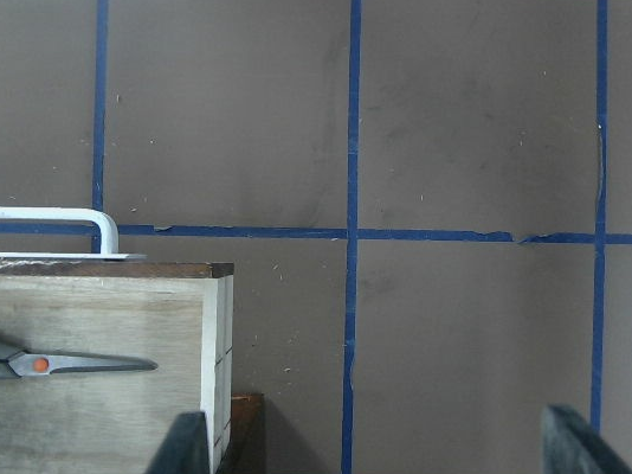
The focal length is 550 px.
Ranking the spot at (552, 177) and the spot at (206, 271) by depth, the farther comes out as the spot at (552, 177).
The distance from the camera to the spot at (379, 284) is 0.526 m.
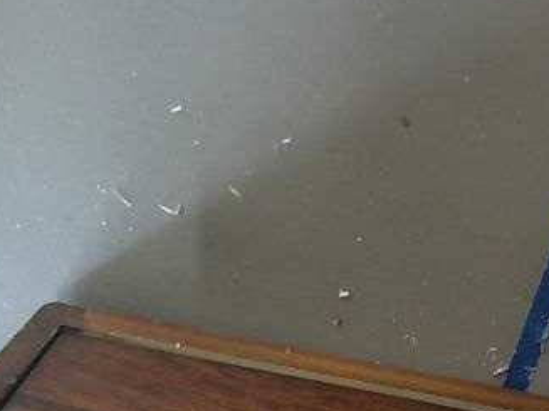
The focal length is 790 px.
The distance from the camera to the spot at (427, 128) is 0.243 m.
